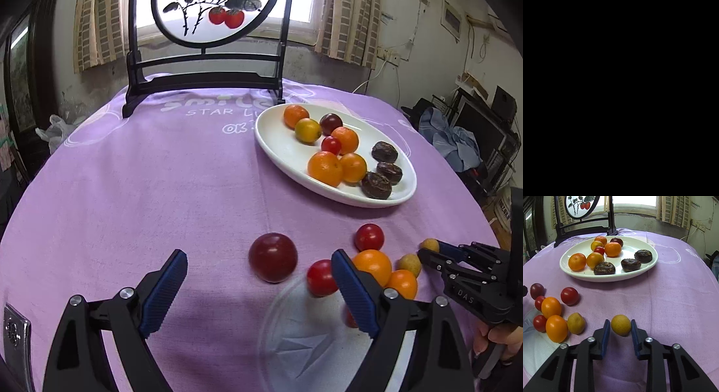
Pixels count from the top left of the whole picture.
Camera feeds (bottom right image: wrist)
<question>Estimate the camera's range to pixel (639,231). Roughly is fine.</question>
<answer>About 42 cm</answer>
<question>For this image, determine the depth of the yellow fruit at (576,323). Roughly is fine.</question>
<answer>About 10 cm</answer>
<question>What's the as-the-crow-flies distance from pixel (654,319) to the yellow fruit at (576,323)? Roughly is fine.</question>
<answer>About 11 cm</answer>
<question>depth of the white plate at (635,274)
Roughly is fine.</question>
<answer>About 15 cm</answer>
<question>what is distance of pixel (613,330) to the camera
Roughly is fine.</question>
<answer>About 12 cm</answer>
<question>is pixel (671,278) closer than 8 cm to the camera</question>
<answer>No</answer>
